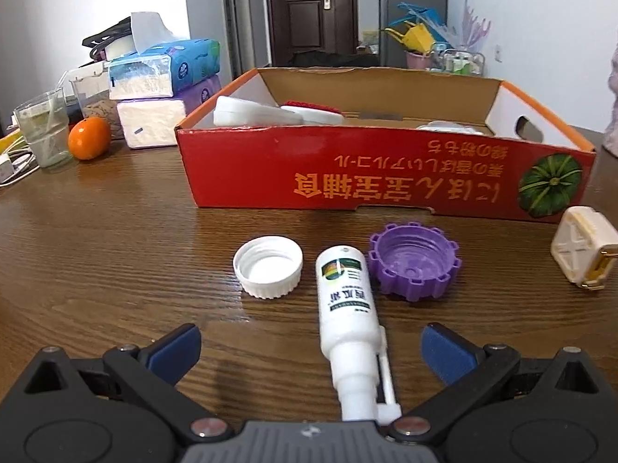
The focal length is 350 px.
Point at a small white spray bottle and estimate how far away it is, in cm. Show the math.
Location: (354, 338)
Opposite edges: (320, 344), (384, 331)
Size in the image = sqrt((384 - 320)^2 + (344 - 331)^2) = 65 px
Real size ≈ 2.9 cm
Distance from the camera = focal length * real size / size in the image = 350 * 2.9 / 65 = 15.6 cm
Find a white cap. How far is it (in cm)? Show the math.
Location: (268, 265)
Opposite edges: (233, 267), (302, 267)
Size in the image = 302 - 233 = 69 px
Real size ≈ 4.1 cm
Distance from the camera = focal length * real size / size in the image = 350 * 4.1 / 69 = 20.8 cm
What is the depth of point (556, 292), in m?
0.18
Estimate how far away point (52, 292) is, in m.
0.20
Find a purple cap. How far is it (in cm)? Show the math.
Location: (413, 260)
Opposite edges: (370, 248), (455, 274)
Size in the image = sqrt((455 - 370)^2 + (274 - 248)^2) = 89 px
Real size ≈ 5.1 cm
Distance from the camera = focal length * real size / size in the image = 350 * 5.1 / 89 = 20.1 cm
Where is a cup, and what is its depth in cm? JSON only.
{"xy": [41, 118], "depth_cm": 35.1}
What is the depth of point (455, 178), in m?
0.23
